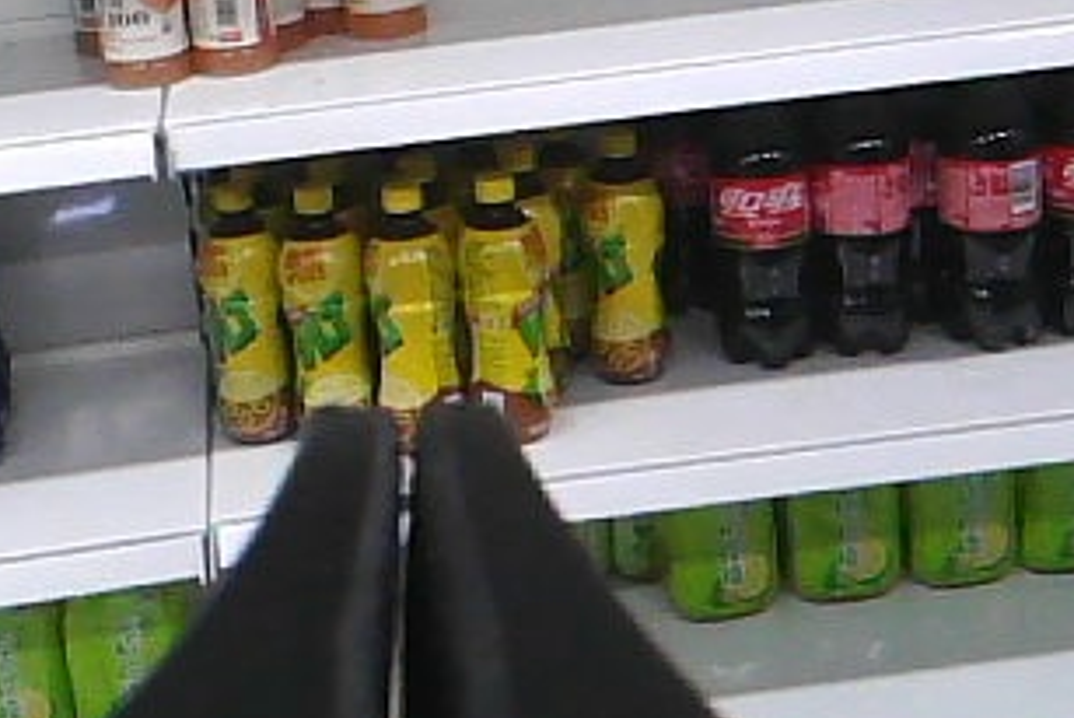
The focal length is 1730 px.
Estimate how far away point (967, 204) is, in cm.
134.8
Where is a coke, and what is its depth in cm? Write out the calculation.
Position in the image: (764, 187)
Edge pixels: (711, 236), (806, 236)
Size in the image = 806 - 711 = 95 px
Physical size ~ 7.3 cm
Depth = focal length * physical size / size in the image = 1730 * 7.3 / 95 = 132.9 cm
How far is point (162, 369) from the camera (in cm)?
149.4
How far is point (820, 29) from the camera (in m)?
1.236
